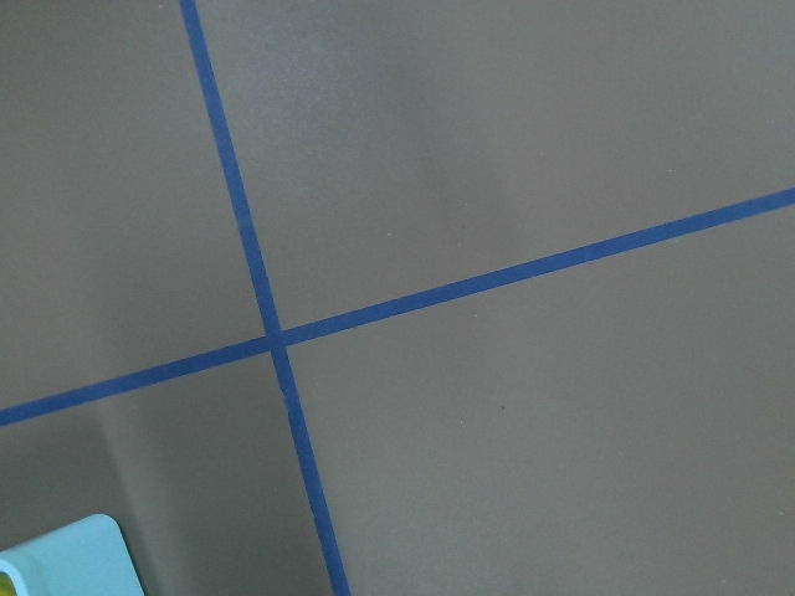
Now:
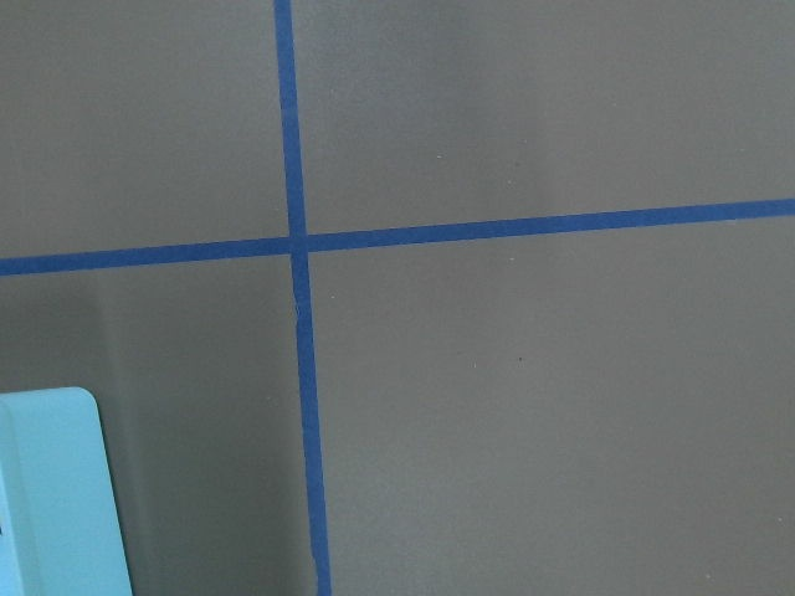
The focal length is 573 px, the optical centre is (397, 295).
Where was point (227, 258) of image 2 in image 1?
[214, 367]
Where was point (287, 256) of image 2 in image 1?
[267, 354]
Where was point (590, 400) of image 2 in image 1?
[576, 433]
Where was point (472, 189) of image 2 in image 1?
[426, 258]
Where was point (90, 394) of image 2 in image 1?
[110, 518]
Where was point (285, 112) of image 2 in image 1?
[241, 222]
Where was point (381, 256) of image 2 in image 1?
[355, 336]
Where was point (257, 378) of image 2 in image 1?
[261, 473]
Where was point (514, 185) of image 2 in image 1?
[465, 246]
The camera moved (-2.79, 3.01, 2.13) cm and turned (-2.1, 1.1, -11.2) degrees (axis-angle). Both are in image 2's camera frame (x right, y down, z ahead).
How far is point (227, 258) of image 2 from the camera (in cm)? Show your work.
In image 1: (214, 367)
Lens distortion: small
Without the rotation = (214, 367) rotated by (2.1, -1.1, 11.2) degrees = (194, 308)
Shift in y = 308 - 258 = 50 px
Pixels from centre = 308 - 295 = 13 px
Depth = (focal length * move down - pixels from centre * move ahead) / shift = (573 * 3.01 - 13 * 2.13) / 50 = (1724.73 - 27.69) / 50 = 1697.04 / 50 = 33.9 cm
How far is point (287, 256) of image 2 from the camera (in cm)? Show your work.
In image 1: (267, 354)
Lens distortion: small
Without the rotation = (267, 354) rotated by (2.1, -1.1, 11.2) degrees = (249, 306)
Shift in y = 306 - 256 = 50 px
Pixels from centre = 306 - 295 = 11 px
Depth = (focal length * move down - pixels from centre * move ahead) / shift = (573 * 3.01 - 11 * 2.13) / 50 = (1724.73 - 23.43) / 50 = 1701.3 / 50 = 34.0 cm
